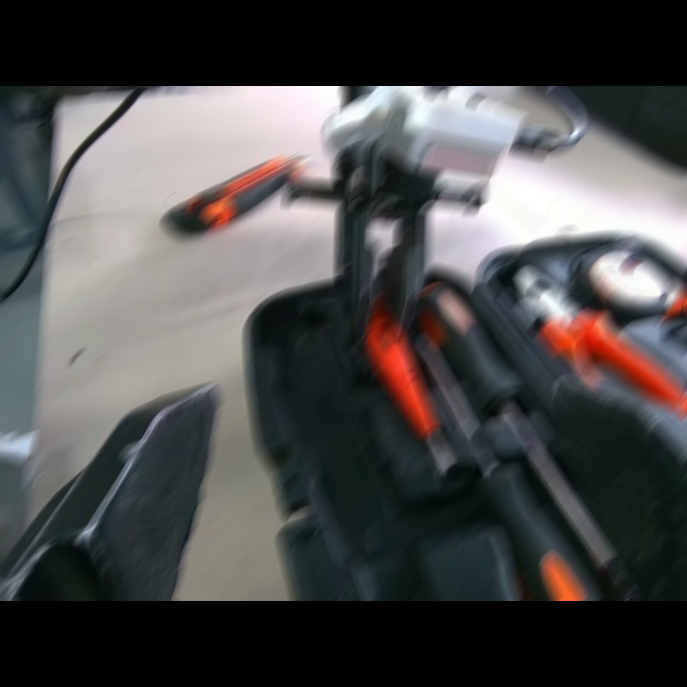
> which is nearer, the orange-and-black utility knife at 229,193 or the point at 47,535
point at 47,535
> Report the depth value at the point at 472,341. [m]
0.244
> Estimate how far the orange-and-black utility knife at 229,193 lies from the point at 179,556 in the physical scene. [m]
0.347
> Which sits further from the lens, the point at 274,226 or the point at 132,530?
point at 274,226
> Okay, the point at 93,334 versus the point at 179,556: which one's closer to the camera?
point at 179,556
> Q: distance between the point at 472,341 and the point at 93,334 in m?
0.230
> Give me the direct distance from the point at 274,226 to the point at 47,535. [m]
0.333
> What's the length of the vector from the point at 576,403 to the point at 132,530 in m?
0.083
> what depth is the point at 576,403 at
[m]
0.091
